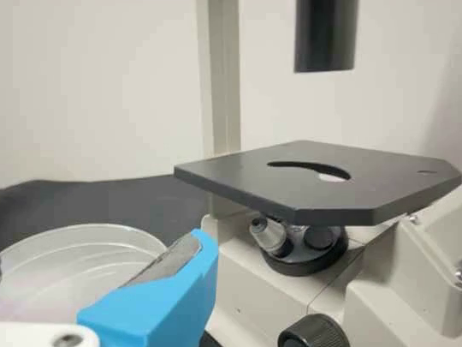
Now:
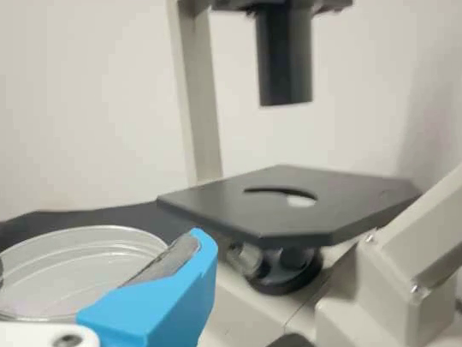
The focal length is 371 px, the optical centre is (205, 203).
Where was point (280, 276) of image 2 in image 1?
[303, 255]
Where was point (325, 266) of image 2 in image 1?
[351, 246]
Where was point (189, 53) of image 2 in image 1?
[214, 13]
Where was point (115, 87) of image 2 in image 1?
[124, 55]
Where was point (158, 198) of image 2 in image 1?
[175, 168]
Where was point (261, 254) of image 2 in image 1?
[284, 232]
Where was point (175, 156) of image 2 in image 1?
[183, 130]
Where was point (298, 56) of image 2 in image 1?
[341, 17]
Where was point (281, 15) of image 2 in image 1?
out of view
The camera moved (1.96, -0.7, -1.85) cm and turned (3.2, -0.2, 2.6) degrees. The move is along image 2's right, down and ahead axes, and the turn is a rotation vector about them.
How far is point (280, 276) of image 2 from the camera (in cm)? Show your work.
Same point in image 1: (303, 255)
Lens distortion: small
With the camera's turn undone = (303, 255) rotated by (-3.2, 0.2, -2.6) degrees = (308, 272)
Shift in x = 308 − 280 = 28 px
Pixels from centre = 308 − 205 = 103 px
Depth = (focal length × move right − pixels from centre × move ahead) ÷ shift = (371 × 1.96 − 103 × (-1.85)) ÷ 28 = (727.16 − (-190.55)) ÷ 28 = 917.71 ÷ 28 = 32.8 cm
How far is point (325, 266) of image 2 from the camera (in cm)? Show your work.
Same point in image 1: (351, 246)
Lens distortion: small
With the camera's turn undone = (351, 246) rotated by (-3.2, 0.2, -2.6) degrees = (356, 260)
Shift in x = 356 − 325 = 31 px
Pixels from centre = 356 − 205 = 151 px
Depth = (focal length × move right − pixels from centre × move ahead) ÷ shift = (371 × 1.96 − 151 × (-1.85)) ÷ 31 = (727.16 − (-279.35)) ÷ 31 = 1006.51 ÷ 31 = 32.5 cm
